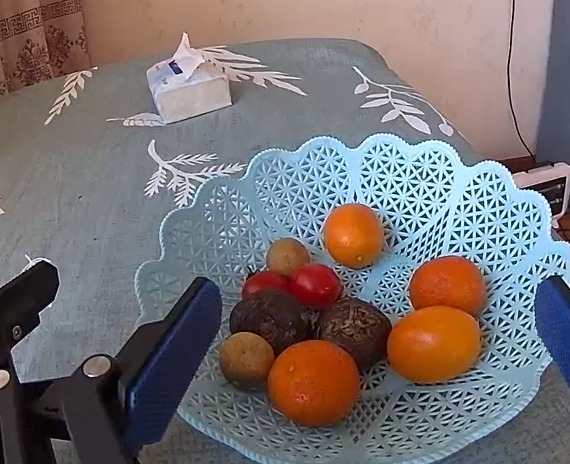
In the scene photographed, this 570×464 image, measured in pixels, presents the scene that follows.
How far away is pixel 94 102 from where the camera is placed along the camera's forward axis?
55.3cm

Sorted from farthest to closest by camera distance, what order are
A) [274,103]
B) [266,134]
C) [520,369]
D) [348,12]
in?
[348,12] > [274,103] > [266,134] > [520,369]

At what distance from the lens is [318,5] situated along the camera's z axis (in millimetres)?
1114

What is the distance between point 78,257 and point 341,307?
0.217 m

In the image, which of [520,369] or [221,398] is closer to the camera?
[520,369]

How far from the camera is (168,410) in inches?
3.38

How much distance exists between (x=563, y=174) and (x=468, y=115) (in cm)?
43.9

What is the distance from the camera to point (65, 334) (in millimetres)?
233

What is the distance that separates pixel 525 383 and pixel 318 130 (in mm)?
329

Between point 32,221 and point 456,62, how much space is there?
4.512 feet

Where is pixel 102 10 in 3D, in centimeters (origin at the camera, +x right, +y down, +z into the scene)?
(-64.0, -67.2, 107.3)

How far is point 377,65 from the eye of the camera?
554mm

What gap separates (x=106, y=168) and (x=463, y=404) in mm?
389

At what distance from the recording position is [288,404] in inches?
5.96

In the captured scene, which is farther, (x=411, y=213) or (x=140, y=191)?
(x=140, y=191)

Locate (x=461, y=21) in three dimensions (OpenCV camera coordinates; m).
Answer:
(0.589, -0.722, 1.145)

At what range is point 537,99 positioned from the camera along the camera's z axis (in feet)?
4.362

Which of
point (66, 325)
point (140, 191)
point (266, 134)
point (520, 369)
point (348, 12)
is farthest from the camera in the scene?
point (348, 12)

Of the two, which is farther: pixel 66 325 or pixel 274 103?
pixel 274 103

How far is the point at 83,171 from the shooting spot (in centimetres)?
39.9

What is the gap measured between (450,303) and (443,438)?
0.073 m

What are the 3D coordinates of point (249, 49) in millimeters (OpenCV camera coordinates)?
(-67, -292, 611)

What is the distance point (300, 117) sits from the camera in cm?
43.2
